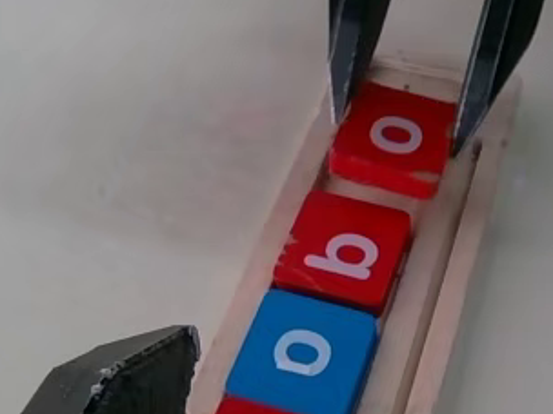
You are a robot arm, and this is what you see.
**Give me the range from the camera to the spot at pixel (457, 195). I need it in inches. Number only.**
8.0

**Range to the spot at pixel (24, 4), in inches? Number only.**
11.0

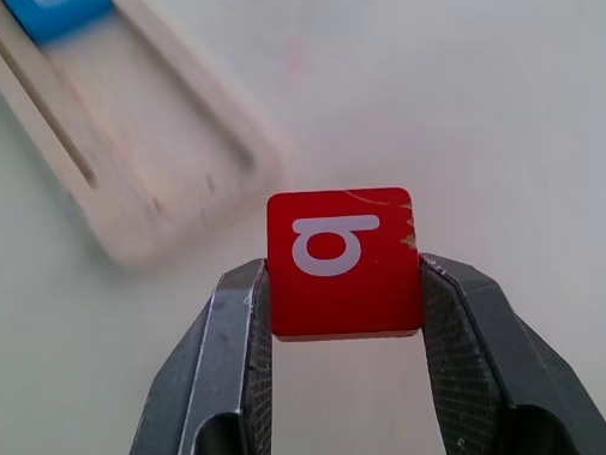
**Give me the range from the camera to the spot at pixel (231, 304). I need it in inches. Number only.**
3.1

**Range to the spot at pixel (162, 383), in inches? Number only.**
2.5

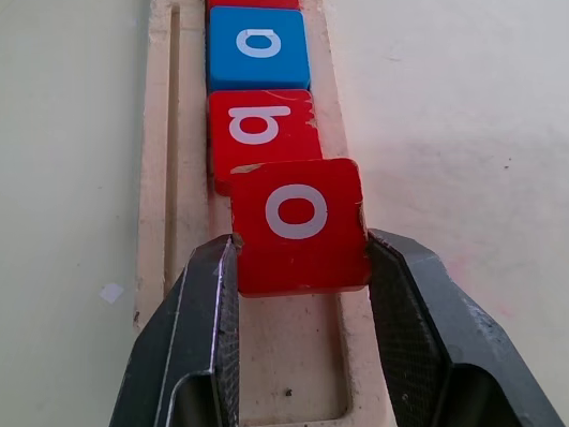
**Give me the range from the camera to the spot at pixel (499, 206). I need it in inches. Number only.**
5.1

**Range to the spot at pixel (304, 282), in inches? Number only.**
3.5

